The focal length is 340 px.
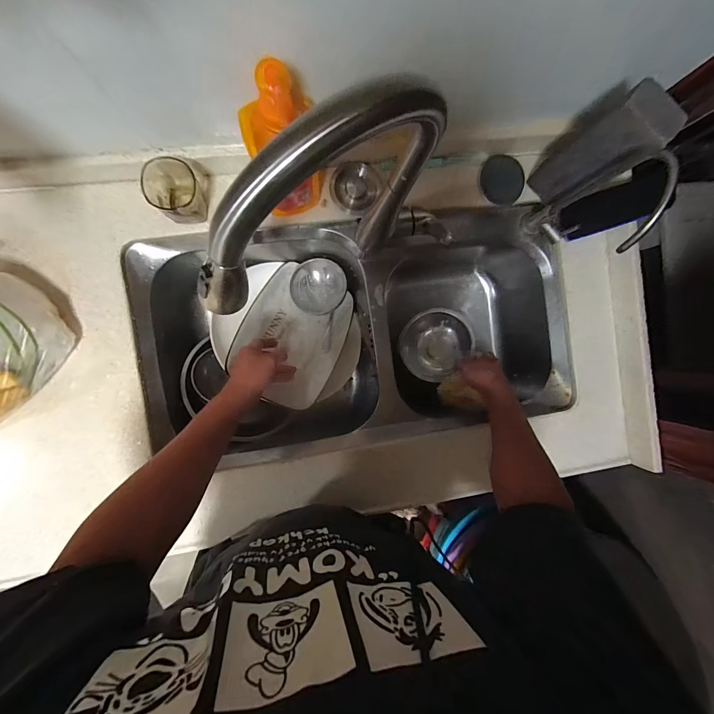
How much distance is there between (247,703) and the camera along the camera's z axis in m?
0.196

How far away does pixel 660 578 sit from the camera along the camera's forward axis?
2.151 ft

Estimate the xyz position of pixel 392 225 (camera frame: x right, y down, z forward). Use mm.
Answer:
(53, -195, 497)

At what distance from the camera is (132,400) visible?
21.19 inches

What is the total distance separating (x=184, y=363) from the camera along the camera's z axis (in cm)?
64.6

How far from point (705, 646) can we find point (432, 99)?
94.0cm

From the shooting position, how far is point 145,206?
52.4cm

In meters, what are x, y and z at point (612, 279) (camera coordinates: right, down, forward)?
(0.480, -0.146, 0.630)

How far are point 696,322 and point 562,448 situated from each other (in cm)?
74.2

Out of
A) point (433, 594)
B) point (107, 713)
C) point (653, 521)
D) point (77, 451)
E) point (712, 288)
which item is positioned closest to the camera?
point (107, 713)

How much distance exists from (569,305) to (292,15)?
2.382ft

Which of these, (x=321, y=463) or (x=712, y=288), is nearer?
(x=321, y=463)

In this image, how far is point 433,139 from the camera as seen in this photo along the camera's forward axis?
290 mm

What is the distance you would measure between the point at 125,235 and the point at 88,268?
8.0 centimetres

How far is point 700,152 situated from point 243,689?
72.22 inches

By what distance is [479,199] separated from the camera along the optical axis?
606 millimetres

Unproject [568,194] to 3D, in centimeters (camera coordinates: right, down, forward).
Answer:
(34.8, -26.8, 55.3)

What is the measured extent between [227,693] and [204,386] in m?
0.500

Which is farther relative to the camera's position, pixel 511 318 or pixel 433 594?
pixel 511 318

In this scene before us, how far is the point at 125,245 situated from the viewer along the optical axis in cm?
53.6

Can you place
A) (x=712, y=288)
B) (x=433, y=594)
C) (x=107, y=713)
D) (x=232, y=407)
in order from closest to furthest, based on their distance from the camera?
1. (x=107, y=713)
2. (x=433, y=594)
3. (x=232, y=407)
4. (x=712, y=288)

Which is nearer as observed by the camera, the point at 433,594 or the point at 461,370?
the point at 433,594

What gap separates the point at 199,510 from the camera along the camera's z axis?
21.91 inches
